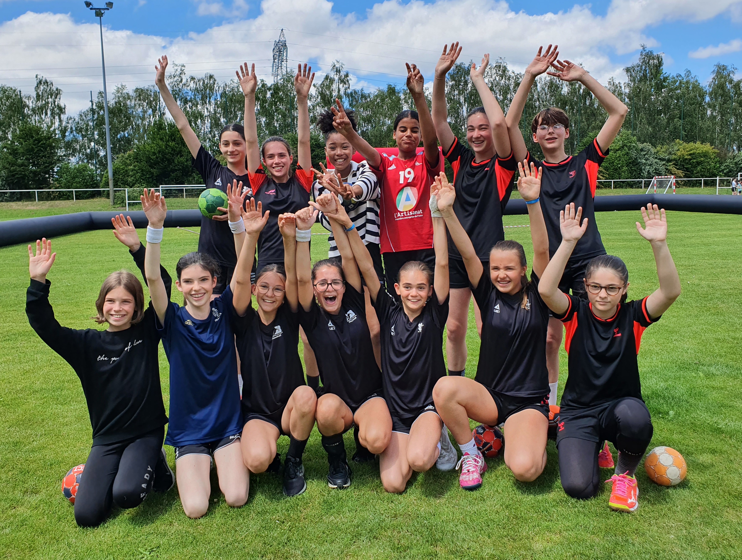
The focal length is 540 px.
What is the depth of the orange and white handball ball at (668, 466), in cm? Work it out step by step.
Opposite edges: (644, 466), (686, 466)
True span: about 25.4 cm
Span in the image = 686 - 644 = 42 px
Depth = focal length * true span / span in the image = 540 * 25.4 / 42 = 326.6 cm
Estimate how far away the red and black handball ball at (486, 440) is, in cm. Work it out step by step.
Opposite edges: (487, 425), (487, 457)
True span: about 22.4 cm
Span in the image = 457 - 425 = 32 px
Depth = focal length * true span / span in the image = 540 * 22.4 / 32 = 378.0 cm
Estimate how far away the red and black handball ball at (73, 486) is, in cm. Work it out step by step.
Opposite edges: (82, 463), (71, 502)
True span: about 25.4 cm
Span in the image = sqrt((82 - 71)^2 + (502 - 463)^2) = 41 px
Depth = focal length * true span / span in the image = 540 * 25.4 / 41 = 334.5 cm
